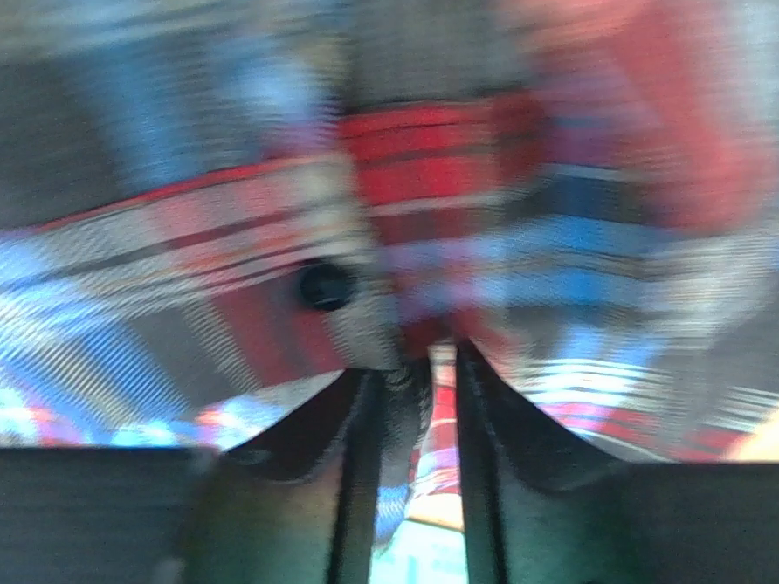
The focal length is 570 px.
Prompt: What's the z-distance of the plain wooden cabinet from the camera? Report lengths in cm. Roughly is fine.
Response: I can't answer that: there isn't a plain wooden cabinet in the photo.

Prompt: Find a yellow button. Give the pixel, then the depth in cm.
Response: I can't find the yellow button in this picture.

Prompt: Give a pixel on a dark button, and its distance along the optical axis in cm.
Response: (326, 285), 12 cm

